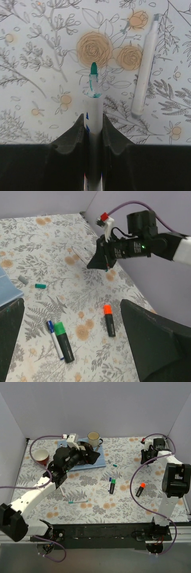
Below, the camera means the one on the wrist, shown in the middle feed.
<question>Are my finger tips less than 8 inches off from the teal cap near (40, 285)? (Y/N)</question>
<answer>N</answer>
